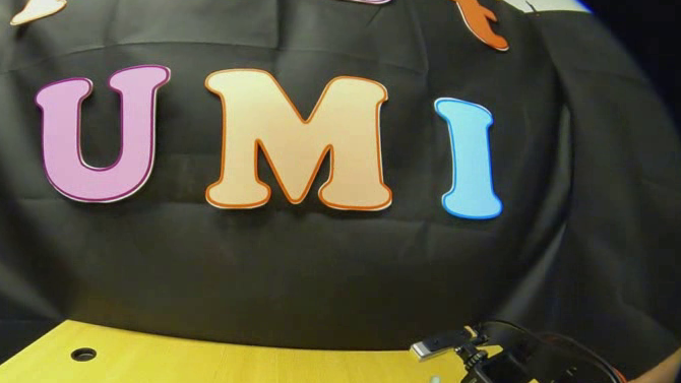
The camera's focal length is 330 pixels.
additional distance the surface at <281, 46> beyond the surface at <84, 180> = 13 centimetres
additional distance the surface at <244, 33> beyond the surface at <79, 138> = 11 centimetres
the surface at <127, 275> z-depth = 50 centimetres
distance from the surface at <84, 180> to the surface at <274, 127> = 37 centimetres
camera range to the surface at <274, 127> = 58 centimetres
range to the surface at <403, 228> = 63 centimetres
the surface at <127, 275> to the surface at <79, 138> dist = 33 centimetres
